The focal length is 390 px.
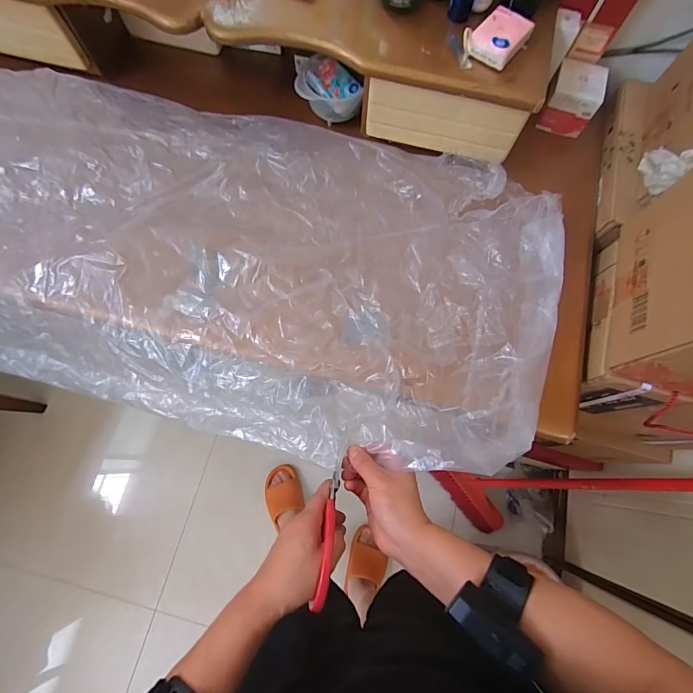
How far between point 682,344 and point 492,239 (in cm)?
24.9

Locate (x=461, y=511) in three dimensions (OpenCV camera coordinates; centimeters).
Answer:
(35.8, 51.4, 120.1)

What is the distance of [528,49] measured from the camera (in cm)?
49.1

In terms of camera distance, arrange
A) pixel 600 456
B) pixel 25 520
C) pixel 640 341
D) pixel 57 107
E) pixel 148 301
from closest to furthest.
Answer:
pixel 640 341
pixel 148 301
pixel 57 107
pixel 600 456
pixel 25 520

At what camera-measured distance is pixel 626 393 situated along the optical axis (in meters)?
0.544

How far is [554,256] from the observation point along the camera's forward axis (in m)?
0.522

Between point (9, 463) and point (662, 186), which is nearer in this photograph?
point (662, 186)

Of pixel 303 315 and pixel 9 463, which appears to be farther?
pixel 9 463

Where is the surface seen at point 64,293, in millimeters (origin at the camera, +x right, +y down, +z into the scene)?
(-381, -71, 521)

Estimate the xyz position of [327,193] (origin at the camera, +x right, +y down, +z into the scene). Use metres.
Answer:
(-0.028, -0.228, 0.573)

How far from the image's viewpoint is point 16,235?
0.554 metres

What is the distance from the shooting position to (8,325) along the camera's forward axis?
1.775 feet

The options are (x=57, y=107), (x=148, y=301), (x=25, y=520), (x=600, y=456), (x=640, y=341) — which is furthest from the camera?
(x=25, y=520)

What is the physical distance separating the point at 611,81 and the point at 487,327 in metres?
0.518

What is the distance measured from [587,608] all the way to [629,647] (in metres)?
0.033

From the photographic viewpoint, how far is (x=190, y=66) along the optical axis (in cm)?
65.8

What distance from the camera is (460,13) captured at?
19.41 inches

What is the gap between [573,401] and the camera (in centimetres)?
51.2

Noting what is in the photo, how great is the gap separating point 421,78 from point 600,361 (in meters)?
0.438

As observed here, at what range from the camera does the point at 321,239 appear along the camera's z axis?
56.0 cm

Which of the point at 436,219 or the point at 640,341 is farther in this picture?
the point at 436,219

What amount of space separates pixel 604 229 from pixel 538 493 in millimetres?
882

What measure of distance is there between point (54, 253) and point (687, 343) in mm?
778
